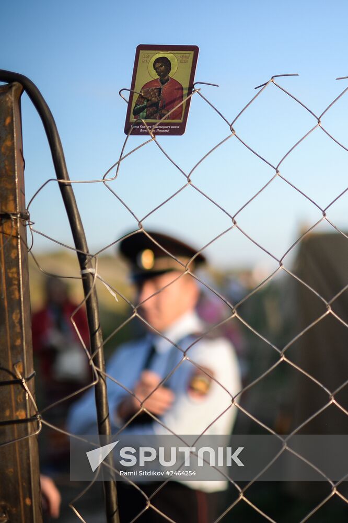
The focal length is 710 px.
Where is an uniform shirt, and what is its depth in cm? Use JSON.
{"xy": [179, 383], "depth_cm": 243.2}
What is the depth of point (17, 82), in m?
1.520
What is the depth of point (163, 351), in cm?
259.7
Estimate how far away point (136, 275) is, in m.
2.766
